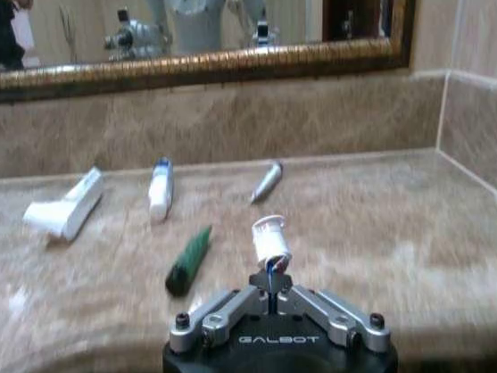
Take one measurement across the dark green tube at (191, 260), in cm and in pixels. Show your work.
Physical span ≈ 2.6 cm
Opposite edges: (180, 255), (199, 264)
Span in pixels = √((199 - 180)² + (264 - 255)²) = 21 px
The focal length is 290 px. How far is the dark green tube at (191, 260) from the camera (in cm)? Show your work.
Depth = focal length · physical span / span in pixels = 290 · 2.6 / 21 = 35.9 cm
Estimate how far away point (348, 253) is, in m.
0.380
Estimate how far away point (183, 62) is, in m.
0.574
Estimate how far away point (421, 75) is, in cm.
58.5
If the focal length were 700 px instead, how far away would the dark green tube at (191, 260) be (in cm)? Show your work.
Depth = focal length · physical span / span in pixels = 700 · 2.6 / 21 = 86.7 cm
